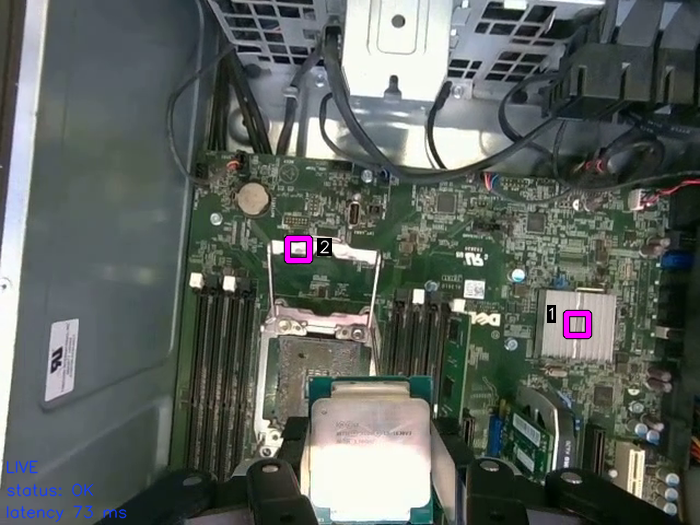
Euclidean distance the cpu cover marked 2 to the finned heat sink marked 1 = 0.18 meters
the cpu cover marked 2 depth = 0.23 meters
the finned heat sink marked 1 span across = 0.05 meters
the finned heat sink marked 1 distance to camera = 0.26 meters
